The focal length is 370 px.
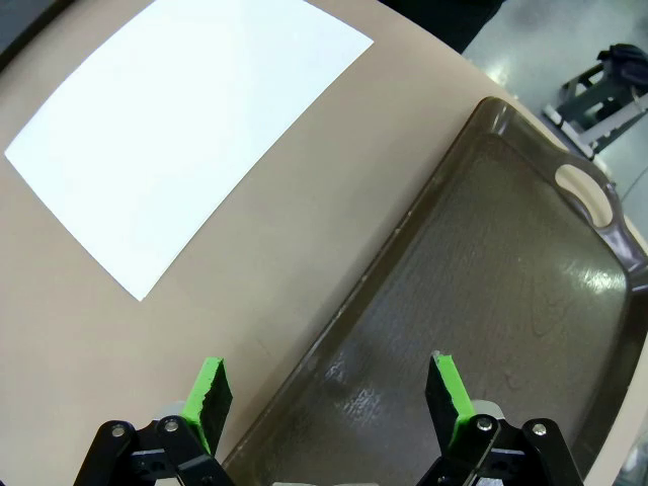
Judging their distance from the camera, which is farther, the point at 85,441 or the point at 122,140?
the point at 122,140

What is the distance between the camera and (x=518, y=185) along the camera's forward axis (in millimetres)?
299

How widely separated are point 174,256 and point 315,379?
0.132 metres

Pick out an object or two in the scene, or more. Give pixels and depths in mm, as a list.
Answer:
- sheet (181, 132): 265 mm

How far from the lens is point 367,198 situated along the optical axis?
0.279 m

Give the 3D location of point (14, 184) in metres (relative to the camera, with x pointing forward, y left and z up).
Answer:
(0.234, 0.274, 0.063)

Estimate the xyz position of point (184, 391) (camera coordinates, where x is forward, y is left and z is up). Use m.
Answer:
(0.234, 0.099, -0.095)

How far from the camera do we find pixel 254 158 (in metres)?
0.271

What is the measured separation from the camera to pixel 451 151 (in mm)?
272

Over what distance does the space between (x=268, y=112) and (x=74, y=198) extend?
17.4 centimetres

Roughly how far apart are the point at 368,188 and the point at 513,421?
23.2cm

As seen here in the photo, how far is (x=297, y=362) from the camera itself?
0.250 metres

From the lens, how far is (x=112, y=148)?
0.254 metres

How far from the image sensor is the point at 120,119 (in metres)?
0.259

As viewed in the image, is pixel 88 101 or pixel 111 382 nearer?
pixel 111 382

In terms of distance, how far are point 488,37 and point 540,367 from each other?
1.963m

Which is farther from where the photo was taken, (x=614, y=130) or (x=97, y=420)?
(x=614, y=130)

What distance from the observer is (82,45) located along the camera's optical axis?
0.869 feet
